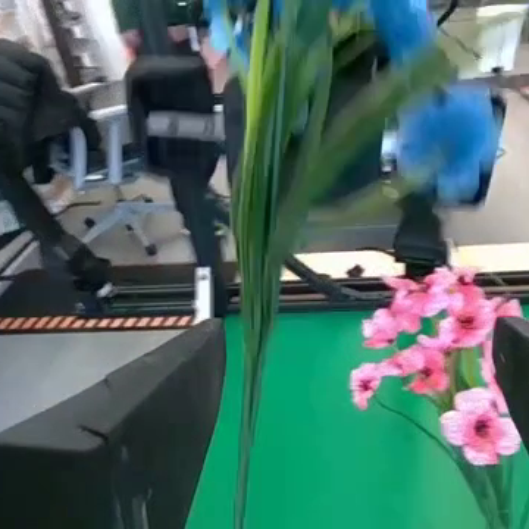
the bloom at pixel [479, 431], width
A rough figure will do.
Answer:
Probably around 3 centimeters.
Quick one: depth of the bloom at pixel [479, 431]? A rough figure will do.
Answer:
The camera is 23 centimeters from the bloom at pixel [479, 431].
